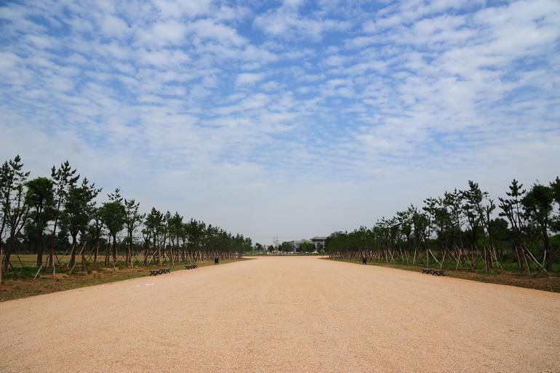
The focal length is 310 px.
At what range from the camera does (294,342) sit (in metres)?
5.53

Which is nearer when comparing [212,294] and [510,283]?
[212,294]

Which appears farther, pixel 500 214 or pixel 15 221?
pixel 500 214

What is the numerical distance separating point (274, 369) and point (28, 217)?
64.8ft

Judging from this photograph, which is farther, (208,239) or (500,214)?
(208,239)

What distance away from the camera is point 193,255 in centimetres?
4644

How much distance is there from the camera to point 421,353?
4906mm

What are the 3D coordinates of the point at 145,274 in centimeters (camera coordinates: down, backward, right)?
(639, -2278, -979)

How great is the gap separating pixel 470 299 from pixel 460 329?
4.21 metres

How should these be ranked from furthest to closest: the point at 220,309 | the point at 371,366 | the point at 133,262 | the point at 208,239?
the point at 208,239 > the point at 133,262 > the point at 220,309 > the point at 371,366

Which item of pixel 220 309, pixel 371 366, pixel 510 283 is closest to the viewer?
pixel 371 366

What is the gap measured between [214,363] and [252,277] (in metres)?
13.9

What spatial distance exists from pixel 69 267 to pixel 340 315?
77.9 feet

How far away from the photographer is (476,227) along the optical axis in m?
25.3

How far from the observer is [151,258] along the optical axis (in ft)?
109

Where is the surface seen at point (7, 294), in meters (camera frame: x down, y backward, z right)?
(4.11, -11.97, -10.39)

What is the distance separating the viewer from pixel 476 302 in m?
9.39

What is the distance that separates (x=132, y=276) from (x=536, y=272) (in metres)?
24.8

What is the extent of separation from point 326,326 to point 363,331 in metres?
0.79

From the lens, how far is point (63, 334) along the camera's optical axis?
245 inches

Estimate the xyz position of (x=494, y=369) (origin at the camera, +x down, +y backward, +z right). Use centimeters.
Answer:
(253, -435, 298)

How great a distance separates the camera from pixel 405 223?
3600 cm

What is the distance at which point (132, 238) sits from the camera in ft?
103
